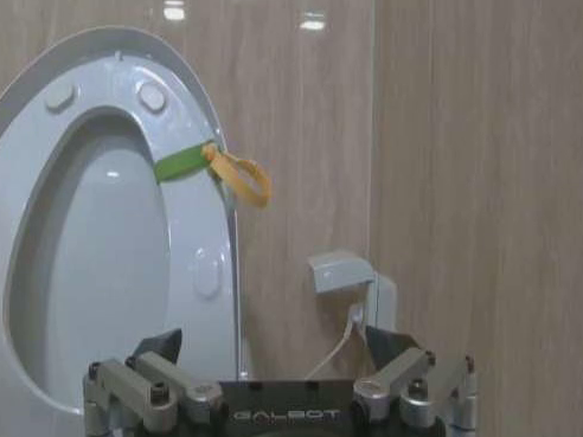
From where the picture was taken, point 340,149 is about 83.5 cm away.
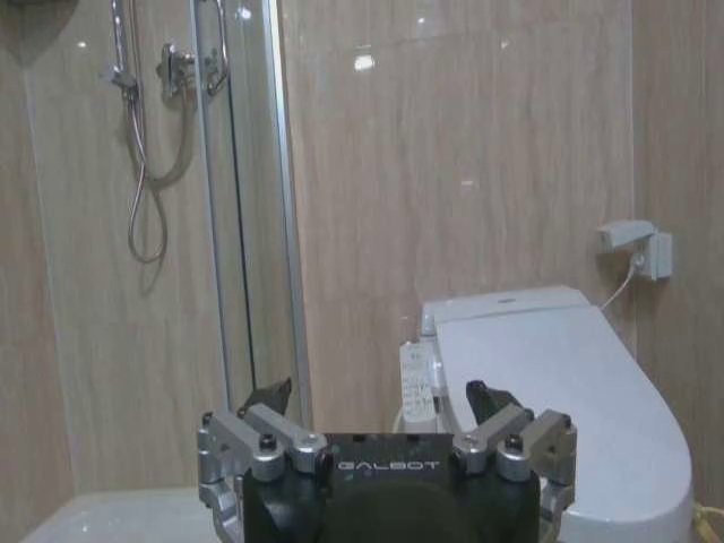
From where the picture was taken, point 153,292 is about 123.5 cm away.
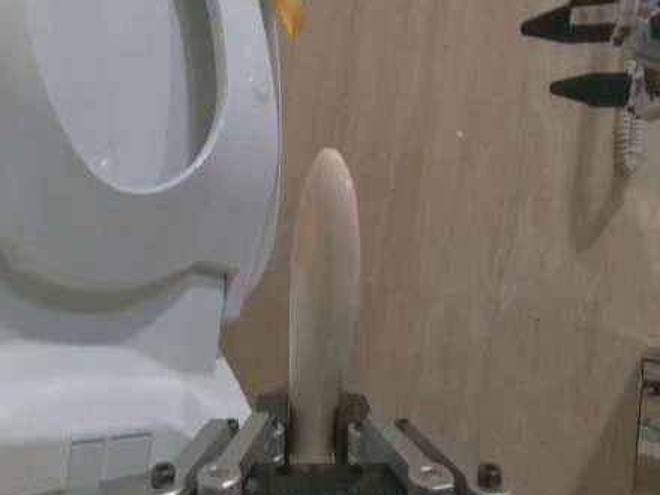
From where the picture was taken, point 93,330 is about 42.4 cm away.
